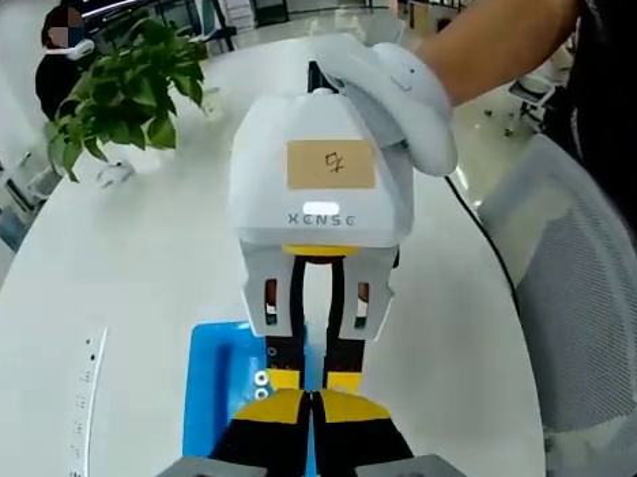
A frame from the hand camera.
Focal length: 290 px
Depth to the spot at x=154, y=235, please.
The spot at x=154, y=235 is at a depth of 44.6 centimeters.
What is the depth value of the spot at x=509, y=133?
From where the picture was taken, the spot at x=509, y=133 is about 181.3 centimeters away.
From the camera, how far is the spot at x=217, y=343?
The spot at x=217, y=343 sits 29.4 centimeters from the camera.
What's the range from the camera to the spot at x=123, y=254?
The spot at x=123, y=254 appears at a camera distance of 42.8 centimeters.
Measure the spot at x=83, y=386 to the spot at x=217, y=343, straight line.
The spot at x=217, y=343 lies at a distance from the spot at x=83, y=386 of about 25.0 centimeters.
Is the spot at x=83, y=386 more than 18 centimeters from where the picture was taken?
Yes
